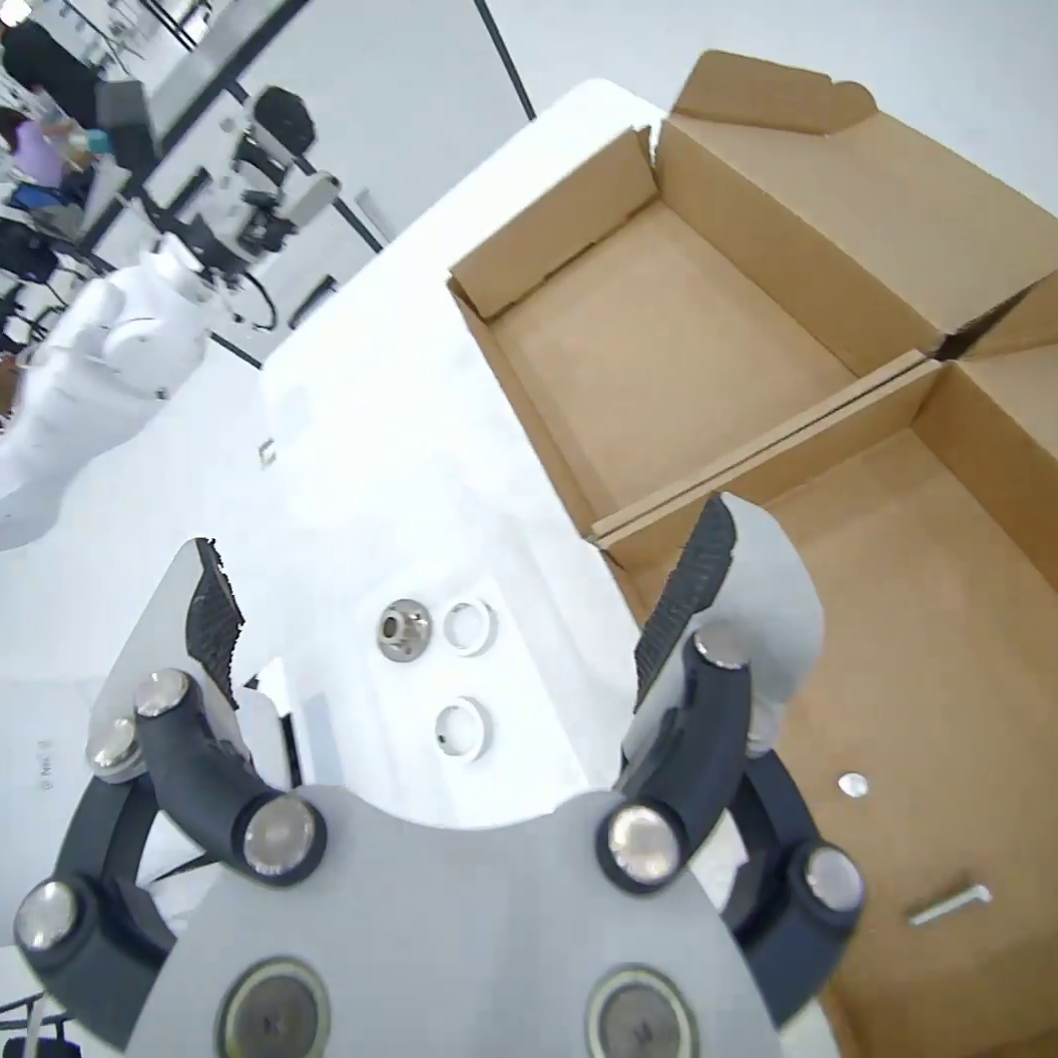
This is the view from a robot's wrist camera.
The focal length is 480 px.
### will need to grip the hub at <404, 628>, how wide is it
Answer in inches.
1.9

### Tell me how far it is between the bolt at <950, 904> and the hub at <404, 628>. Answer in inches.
14.7

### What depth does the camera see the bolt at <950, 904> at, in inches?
8.1

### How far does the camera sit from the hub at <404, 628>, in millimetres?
415

